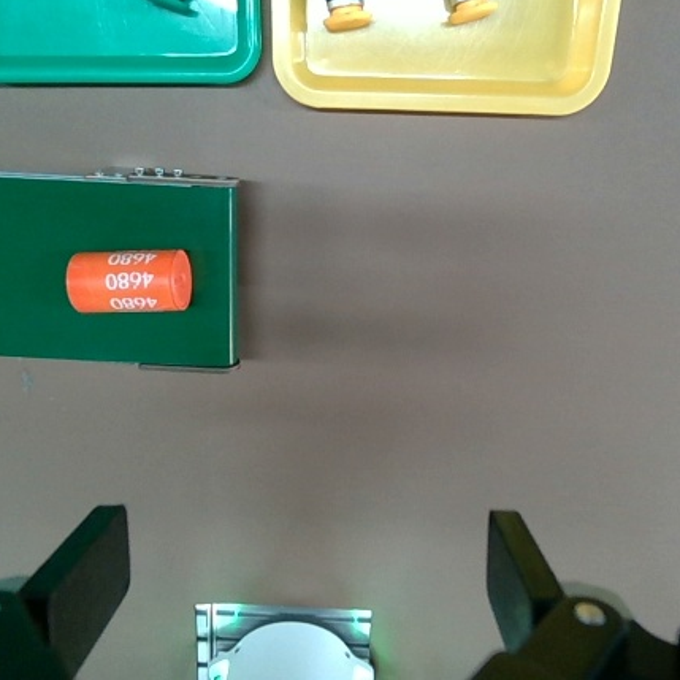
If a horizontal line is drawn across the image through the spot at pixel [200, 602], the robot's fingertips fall above it.
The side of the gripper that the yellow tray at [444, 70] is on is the right.
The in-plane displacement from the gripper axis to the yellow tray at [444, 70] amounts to 8.8 centimetres right and 21.0 centimetres up.
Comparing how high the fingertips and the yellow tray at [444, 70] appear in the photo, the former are lower.
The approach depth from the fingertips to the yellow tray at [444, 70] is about 36.6 centimetres.
